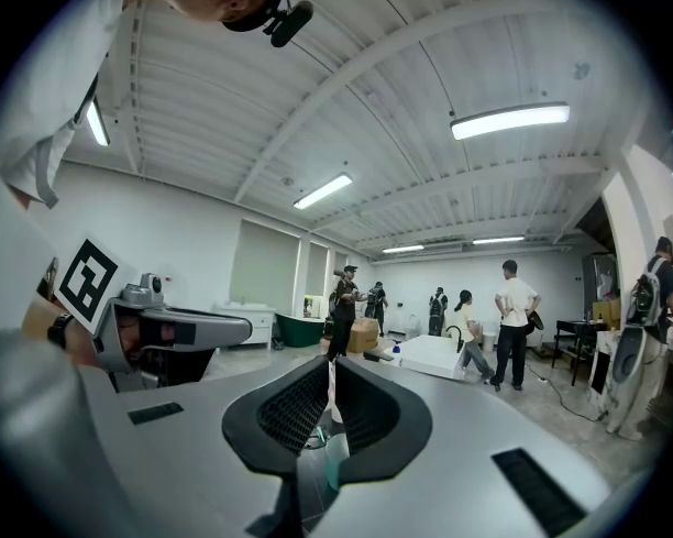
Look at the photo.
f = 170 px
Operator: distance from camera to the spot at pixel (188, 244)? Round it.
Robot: ~8 ft
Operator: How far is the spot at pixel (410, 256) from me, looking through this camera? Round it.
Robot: ~16 ft
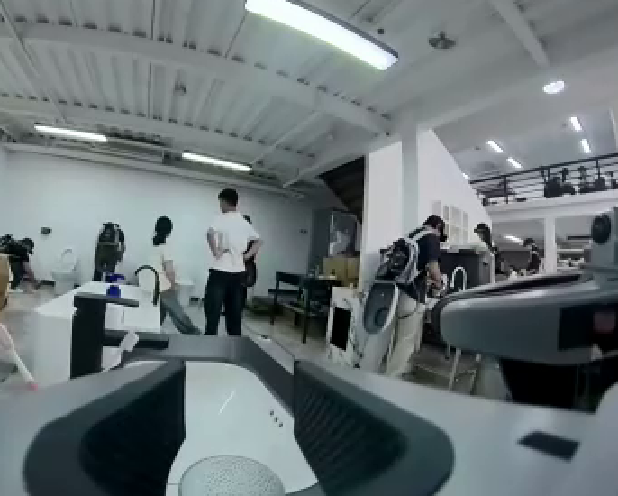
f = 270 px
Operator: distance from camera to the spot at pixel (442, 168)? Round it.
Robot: ~15 ft
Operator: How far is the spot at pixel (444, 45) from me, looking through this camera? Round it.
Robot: ~5 ft
